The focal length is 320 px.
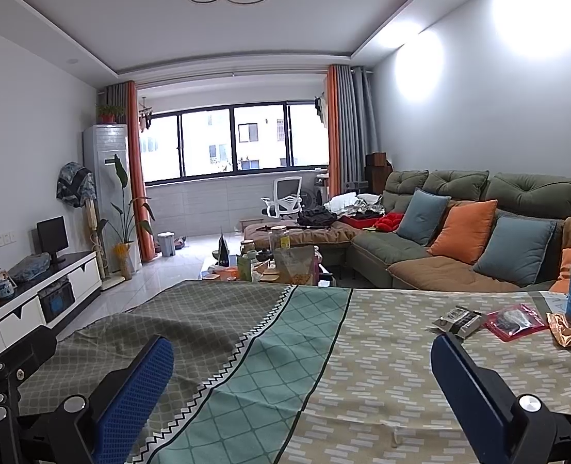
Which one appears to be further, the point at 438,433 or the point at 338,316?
the point at 338,316

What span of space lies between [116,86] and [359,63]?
116.33 inches

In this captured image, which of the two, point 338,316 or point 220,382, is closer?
point 220,382

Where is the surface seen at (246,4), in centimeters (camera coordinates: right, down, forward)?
(-32.4, -176.6, 197.9)

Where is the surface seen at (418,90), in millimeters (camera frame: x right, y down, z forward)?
(1262, -1386, 2644)

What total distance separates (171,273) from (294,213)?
5.559 feet

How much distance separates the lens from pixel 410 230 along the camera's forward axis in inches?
82.01

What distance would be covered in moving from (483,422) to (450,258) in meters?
1.760

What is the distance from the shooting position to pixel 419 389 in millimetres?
220

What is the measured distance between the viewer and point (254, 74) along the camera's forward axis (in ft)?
11.586

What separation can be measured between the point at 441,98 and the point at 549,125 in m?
1.188

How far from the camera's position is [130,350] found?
0.306 metres

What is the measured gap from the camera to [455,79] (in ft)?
6.775

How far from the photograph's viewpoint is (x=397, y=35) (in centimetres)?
254.9

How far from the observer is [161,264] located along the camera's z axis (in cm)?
335.4

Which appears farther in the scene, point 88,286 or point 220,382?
point 88,286

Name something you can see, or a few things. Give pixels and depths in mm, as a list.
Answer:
- counter (357, 407): 209 mm

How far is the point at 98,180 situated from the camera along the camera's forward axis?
2.829 metres
